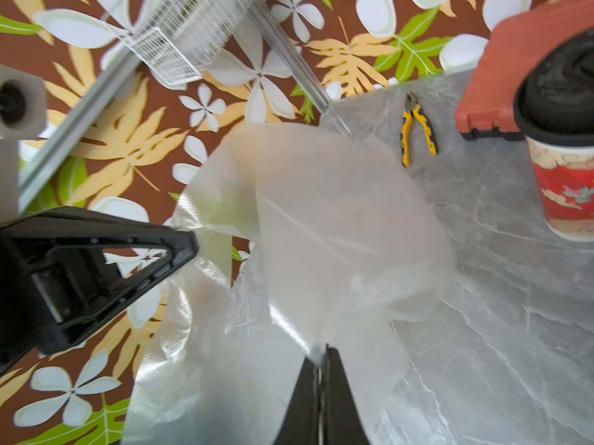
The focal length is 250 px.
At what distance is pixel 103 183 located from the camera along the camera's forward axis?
510mm

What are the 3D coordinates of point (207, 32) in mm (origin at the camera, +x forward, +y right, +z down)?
(432, -149, -299)

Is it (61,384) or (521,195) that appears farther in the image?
(61,384)

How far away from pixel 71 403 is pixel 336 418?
71.4cm

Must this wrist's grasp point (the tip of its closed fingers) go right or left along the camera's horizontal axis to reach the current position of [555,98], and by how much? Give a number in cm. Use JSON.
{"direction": "right", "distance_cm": 16.2}

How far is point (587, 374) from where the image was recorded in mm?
202

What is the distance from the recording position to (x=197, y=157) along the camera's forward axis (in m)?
0.606

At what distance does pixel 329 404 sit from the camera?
0.233 ft

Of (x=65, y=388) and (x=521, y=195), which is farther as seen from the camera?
(x=65, y=388)

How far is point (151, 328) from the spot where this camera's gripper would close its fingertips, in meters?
0.638

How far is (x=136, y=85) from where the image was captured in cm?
51.6

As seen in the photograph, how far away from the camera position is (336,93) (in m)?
0.744

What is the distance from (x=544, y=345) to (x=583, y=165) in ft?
0.558

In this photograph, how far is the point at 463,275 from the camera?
30.2 cm

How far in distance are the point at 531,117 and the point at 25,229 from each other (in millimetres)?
309

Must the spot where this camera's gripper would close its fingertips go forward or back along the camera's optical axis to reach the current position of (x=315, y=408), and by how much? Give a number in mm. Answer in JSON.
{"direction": "back", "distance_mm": 24}

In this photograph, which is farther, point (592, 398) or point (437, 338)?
point (437, 338)

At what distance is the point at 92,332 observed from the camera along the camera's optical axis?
0.148 metres

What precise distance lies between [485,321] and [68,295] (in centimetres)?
36.3

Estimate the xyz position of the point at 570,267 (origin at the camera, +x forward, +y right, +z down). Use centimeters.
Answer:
(23.8, 28.3, 4.4)

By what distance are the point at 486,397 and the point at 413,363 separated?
7.5 centimetres

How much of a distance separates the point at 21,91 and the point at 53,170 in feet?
1.339

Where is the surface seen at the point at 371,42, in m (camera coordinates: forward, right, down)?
(0.549, 0.168, -0.377)

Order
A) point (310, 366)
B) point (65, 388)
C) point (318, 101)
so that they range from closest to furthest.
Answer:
point (310, 366) → point (65, 388) → point (318, 101)

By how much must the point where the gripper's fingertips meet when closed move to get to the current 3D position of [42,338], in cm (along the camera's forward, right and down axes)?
(4.5, -13.9, 0.6)

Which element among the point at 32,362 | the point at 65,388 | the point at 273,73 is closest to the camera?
the point at 32,362

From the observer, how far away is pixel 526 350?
9.24 inches
